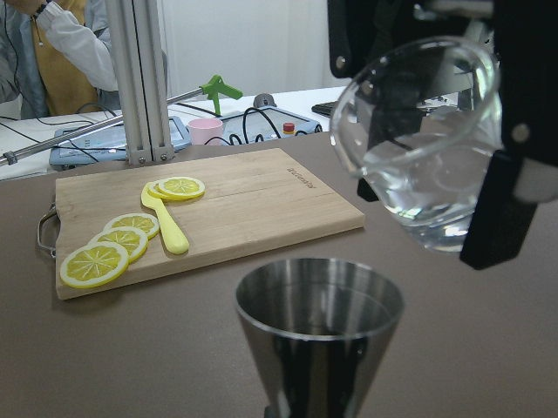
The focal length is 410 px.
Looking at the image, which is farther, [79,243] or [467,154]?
[79,243]

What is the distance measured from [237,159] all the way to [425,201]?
20.02 inches

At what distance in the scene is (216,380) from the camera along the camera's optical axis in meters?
0.29

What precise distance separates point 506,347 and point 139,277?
1.060 feet

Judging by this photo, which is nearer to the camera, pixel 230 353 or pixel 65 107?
pixel 230 353

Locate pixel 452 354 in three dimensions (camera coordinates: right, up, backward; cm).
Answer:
(13.7, -11.4, -32.1)

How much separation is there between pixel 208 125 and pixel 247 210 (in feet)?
1.53

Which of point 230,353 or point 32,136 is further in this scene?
point 32,136

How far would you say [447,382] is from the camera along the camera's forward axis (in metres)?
0.30

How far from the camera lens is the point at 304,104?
1353 mm

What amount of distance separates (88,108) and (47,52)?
0.18m

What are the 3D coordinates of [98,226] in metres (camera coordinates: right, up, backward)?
(-0.195, -0.017, -0.437)

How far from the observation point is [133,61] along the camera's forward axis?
21.71 inches

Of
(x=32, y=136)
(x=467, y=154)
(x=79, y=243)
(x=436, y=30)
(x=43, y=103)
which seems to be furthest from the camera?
(x=43, y=103)

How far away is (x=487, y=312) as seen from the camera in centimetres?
36.4

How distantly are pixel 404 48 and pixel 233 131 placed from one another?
91.5 cm

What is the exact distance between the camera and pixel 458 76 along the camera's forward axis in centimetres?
11.9

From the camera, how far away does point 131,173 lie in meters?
0.56

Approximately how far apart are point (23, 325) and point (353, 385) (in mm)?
329

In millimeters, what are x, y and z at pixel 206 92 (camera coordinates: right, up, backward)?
(-206, 334, -1141)

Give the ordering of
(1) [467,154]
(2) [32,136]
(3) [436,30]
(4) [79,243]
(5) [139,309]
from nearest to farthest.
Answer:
(1) [467,154]
(3) [436,30]
(5) [139,309]
(4) [79,243]
(2) [32,136]

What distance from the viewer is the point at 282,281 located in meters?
0.13

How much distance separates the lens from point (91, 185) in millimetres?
522
